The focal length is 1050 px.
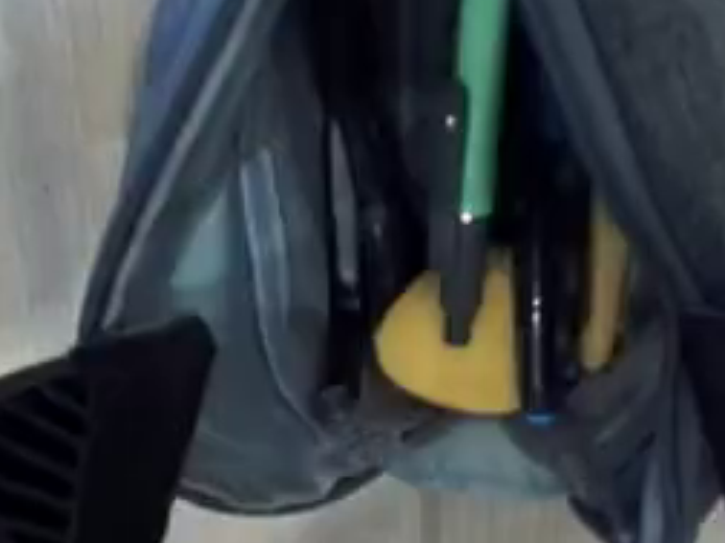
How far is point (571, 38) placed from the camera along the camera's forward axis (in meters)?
0.183

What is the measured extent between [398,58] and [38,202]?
0.123 meters

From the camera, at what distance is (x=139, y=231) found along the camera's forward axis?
20.6 centimetres

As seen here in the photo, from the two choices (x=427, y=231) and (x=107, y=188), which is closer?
(x=427, y=231)

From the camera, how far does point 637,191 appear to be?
0.188m

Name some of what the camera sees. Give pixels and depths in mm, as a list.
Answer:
- bag [663, 139]: 185 mm

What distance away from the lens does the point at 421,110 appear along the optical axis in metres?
0.224

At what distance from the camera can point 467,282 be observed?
233 mm

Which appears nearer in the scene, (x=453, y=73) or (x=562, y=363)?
(x=453, y=73)

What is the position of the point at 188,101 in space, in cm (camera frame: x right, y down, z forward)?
(-3.2, -3.2, 20.0)

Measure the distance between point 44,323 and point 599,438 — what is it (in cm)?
16.6

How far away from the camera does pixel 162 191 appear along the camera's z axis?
0.204 meters

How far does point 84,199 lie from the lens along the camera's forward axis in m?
0.291

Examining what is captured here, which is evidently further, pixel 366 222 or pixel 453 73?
pixel 366 222

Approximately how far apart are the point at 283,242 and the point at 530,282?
0.055 m

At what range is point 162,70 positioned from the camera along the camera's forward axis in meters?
0.201

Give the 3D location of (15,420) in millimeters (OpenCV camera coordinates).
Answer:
(-48, 21, 151)

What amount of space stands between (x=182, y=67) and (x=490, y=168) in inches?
2.61
